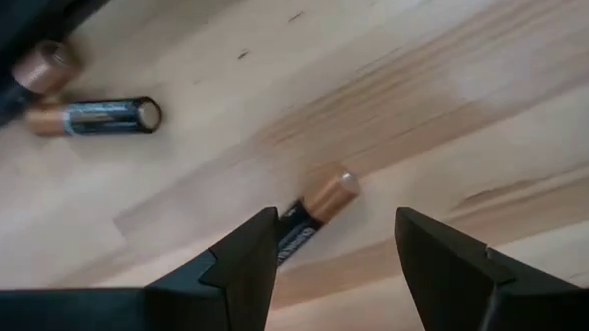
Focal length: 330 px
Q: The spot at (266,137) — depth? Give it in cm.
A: It's about 12.0cm away.
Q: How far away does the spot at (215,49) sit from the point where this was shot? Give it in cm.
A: I'd say 11.3cm.
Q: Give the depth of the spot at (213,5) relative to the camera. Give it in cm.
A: Somewhere near 10.8cm.
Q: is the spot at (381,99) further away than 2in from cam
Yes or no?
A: yes
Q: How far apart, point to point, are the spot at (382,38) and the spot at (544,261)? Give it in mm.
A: About 97mm apart.
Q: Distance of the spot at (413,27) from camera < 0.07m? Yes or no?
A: no
